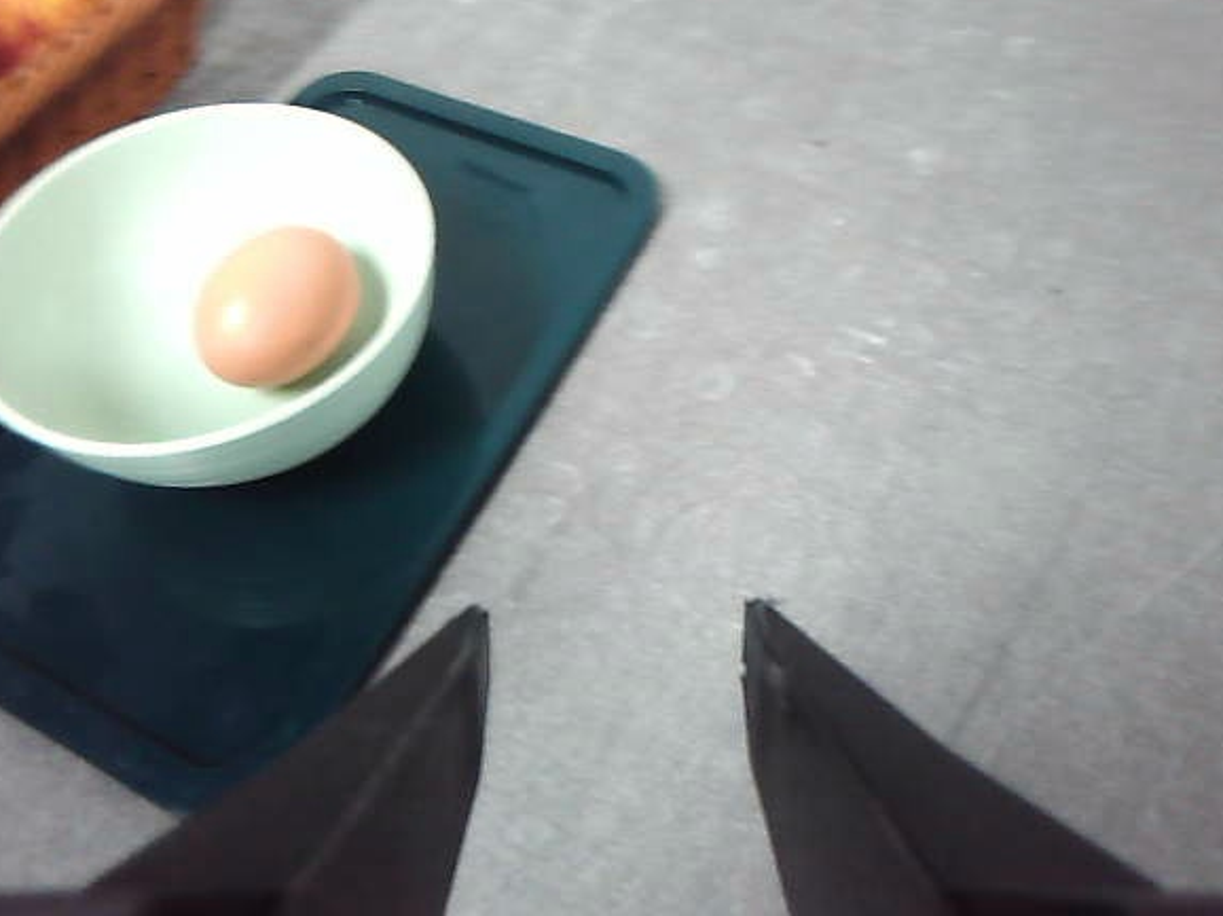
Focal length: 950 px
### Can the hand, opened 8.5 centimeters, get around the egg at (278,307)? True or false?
True.

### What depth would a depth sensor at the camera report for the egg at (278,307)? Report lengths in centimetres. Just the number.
27.7

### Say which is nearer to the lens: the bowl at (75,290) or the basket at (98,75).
bowl

